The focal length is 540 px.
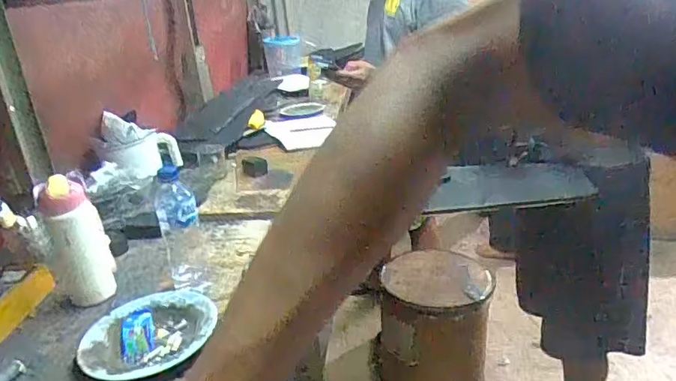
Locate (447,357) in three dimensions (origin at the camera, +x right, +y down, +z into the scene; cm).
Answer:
(34.5, 52.7, 169.2)

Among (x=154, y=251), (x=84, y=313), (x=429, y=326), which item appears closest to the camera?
(x=84, y=313)

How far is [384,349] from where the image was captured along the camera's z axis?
5.450 feet

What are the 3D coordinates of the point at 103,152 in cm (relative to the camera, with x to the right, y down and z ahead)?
(-66.8, -10.8, 152.6)

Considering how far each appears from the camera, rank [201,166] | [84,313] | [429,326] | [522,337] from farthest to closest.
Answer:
[522,337] > [429,326] > [201,166] > [84,313]

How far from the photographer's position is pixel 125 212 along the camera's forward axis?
126.0cm

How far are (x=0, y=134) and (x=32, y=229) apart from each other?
212 mm

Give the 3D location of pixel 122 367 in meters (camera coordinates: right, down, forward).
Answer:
(-0.302, 0.247, 0.750)

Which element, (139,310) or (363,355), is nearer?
(139,310)

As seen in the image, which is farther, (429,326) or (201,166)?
(429,326)

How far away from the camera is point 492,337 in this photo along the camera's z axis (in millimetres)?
2015

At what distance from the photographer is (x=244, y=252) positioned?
1.057 metres

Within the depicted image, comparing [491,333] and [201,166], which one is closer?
[201,166]

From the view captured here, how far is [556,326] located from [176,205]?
0.996 metres

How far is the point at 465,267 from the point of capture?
5.771ft

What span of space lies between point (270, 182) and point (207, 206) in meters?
0.245

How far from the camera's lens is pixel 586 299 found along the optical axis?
1.305m

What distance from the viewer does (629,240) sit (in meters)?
1.192

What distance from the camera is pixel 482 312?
5.306 ft

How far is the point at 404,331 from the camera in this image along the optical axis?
165.0 cm

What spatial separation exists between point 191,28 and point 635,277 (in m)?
1.713

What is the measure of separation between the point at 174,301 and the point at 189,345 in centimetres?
13.2

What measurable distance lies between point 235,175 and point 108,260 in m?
0.542
